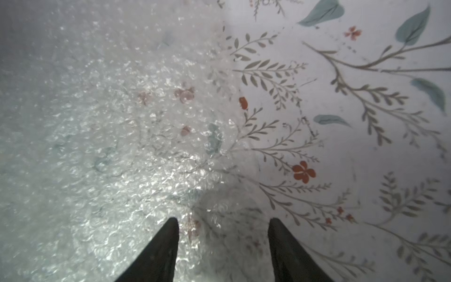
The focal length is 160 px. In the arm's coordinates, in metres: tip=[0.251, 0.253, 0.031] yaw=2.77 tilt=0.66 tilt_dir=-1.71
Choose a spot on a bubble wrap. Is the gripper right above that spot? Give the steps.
Bubble wrap: pixel (121, 114)
Going straight down, the gripper lands at: (228, 219)
Offset right in the picture ≈ -0.093 m
Offset up in the picture ≈ 0.075 m
Picture right, in the arm's axes = (cos(yaw), sin(yaw)) = (cos(2.77), sin(2.77)) = (-0.932, 0.363)
Picture up, in the arm's axes = (-sin(yaw), cos(yaw)) = (-0.363, -0.932)
Move = offset right × picture right + offset up × picture up = -0.093 × (-0.932, 0.363) + 0.075 × (-0.363, -0.932) = (0.059, -0.104) m
Goal = tip + move = (0.251, 0.253) + (0.059, -0.104) = (0.310, 0.149) m
Length of the move = √(0.059² + (-0.104)²) = 0.120 m
Lined up (within 0.02 m)? 0.120 ≥ 0.02, so no
